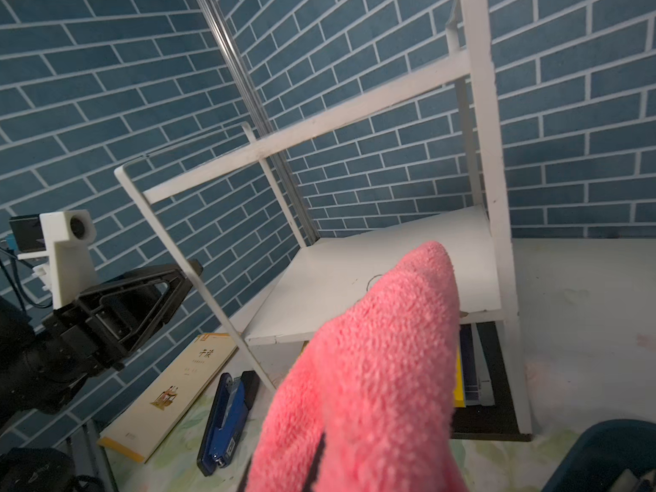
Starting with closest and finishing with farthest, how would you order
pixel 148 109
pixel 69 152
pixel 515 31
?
1. pixel 515 31
2. pixel 69 152
3. pixel 148 109

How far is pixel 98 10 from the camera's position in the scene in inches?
26.51

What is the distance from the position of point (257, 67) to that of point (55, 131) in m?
0.486

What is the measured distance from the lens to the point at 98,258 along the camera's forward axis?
2.204ft

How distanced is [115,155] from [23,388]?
1.774 ft

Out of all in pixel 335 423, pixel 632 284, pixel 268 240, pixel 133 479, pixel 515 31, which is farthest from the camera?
pixel 268 240

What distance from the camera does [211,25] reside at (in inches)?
32.73

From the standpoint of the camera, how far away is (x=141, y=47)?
2.382 feet

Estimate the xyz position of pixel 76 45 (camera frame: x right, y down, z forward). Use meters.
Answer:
(-0.514, -0.385, 0.649)

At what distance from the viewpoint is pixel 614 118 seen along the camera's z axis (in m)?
0.409

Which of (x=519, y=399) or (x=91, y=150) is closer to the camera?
(x=519, y=399)

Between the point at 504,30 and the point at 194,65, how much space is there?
0.740m

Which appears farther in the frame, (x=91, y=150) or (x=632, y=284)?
(x=91, y=150)

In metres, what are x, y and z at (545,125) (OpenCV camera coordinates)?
(0.378, -0.194, 0.470)

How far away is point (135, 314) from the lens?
29.0 centimetres

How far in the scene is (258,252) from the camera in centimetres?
93.6

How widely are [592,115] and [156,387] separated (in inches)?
37.23

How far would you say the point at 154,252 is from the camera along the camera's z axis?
0.744 m

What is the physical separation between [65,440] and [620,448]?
3.012 ft

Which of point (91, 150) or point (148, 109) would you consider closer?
point (91, 150)

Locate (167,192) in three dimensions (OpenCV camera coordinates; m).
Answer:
(-0.152, -0.048, 0.290)

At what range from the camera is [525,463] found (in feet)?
0.890

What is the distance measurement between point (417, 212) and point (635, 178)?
408 mm
